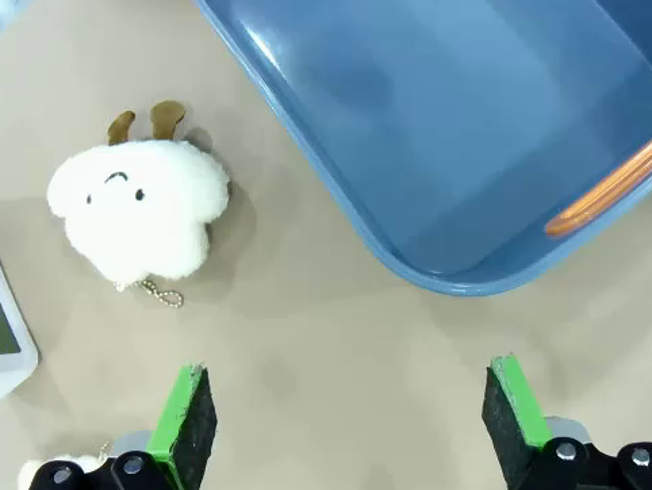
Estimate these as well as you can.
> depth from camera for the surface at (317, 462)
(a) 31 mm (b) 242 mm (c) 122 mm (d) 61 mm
(b) 242 mm
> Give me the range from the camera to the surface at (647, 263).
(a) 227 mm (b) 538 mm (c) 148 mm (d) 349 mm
(a) 227 mm
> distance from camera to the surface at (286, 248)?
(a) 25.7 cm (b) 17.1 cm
(a) 25.7 cm
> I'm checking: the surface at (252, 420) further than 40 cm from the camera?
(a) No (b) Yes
(a) No
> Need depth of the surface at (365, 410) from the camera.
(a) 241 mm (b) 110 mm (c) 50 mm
(a) 241 mm
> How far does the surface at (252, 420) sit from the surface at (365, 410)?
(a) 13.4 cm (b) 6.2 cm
(b) 6.2 cm
